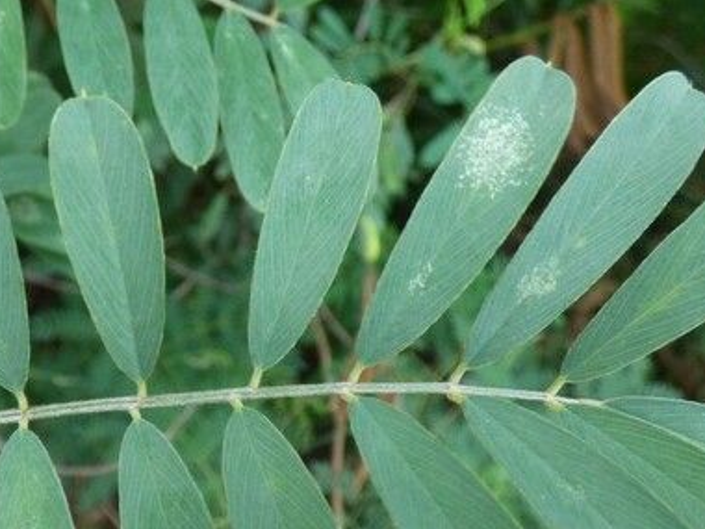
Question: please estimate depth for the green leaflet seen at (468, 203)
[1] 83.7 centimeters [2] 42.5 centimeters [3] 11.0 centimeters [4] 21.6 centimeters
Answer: 4

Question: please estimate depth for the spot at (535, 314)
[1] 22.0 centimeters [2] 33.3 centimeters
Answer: 1

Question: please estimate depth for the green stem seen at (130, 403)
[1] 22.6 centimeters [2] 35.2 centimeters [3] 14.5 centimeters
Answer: 1

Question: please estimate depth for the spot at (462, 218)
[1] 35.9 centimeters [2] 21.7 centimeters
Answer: 2

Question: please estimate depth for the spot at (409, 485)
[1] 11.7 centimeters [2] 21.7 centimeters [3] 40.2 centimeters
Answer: 2

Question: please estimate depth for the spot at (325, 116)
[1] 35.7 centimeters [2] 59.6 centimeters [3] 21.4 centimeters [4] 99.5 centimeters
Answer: 3

